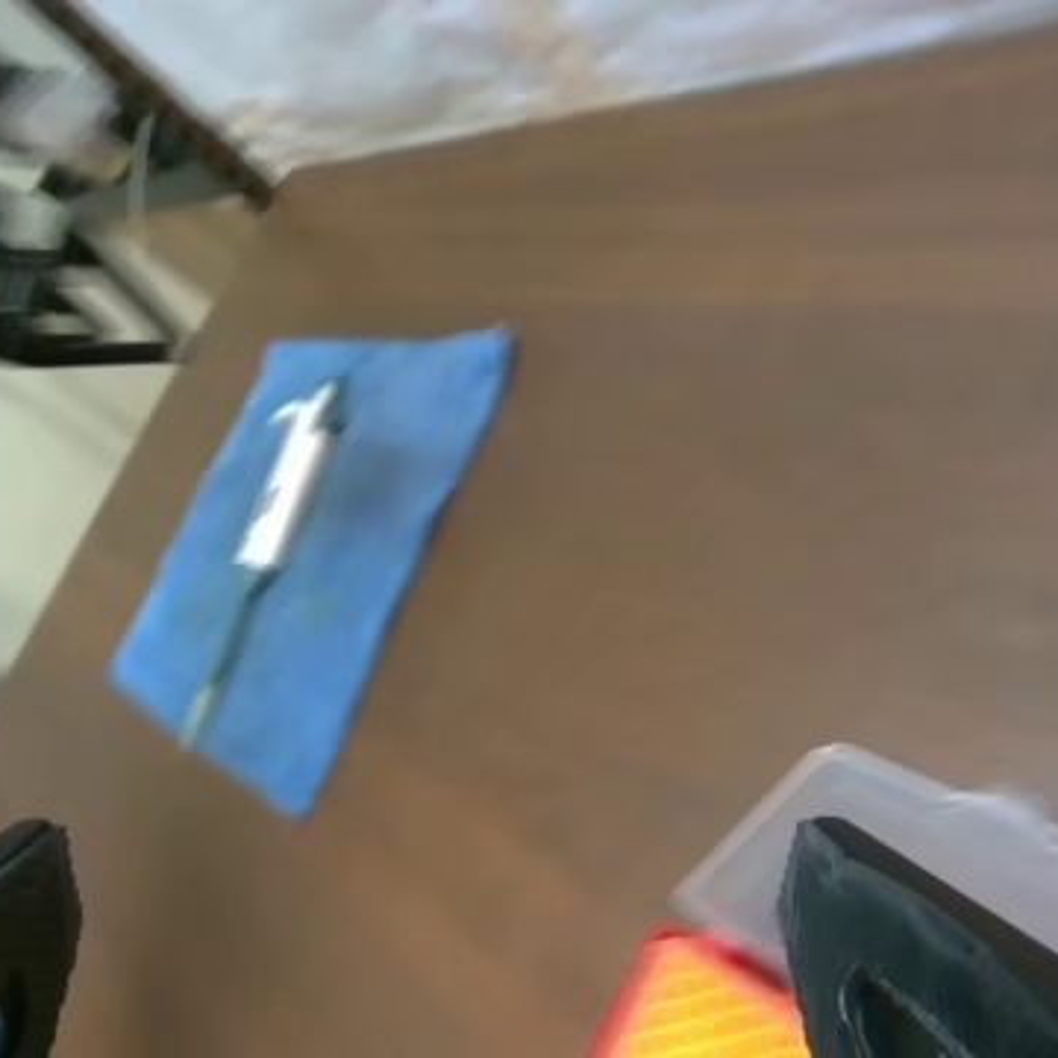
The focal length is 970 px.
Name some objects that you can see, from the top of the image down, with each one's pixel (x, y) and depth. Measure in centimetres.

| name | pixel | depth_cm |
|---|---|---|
| blue cloth | [418, 412] | 62.3 |
| white screwdriver | [312, 424] | 67.3 |

